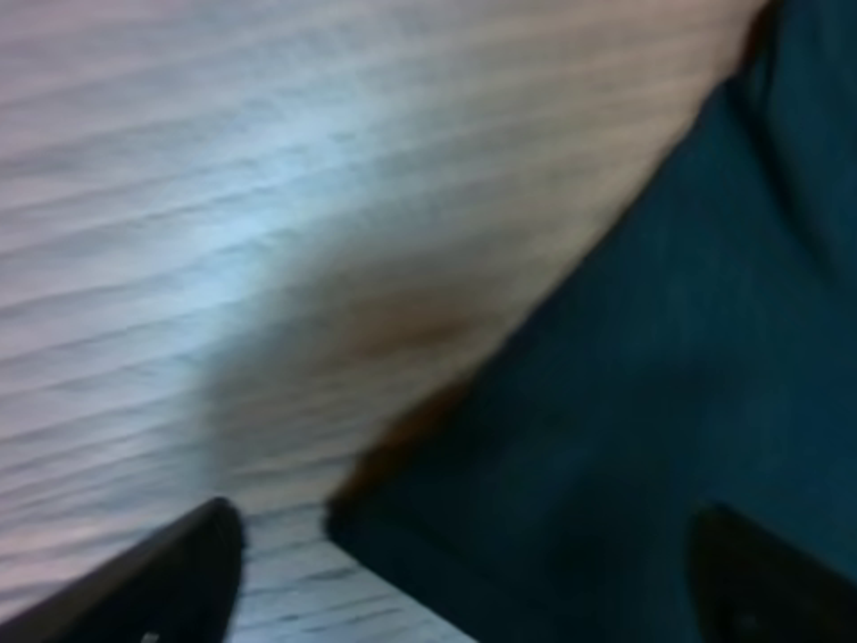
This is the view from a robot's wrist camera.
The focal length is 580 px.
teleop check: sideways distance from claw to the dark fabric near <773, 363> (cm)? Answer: 8.4 cm right
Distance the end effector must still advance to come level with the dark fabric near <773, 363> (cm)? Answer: 6.7 cm
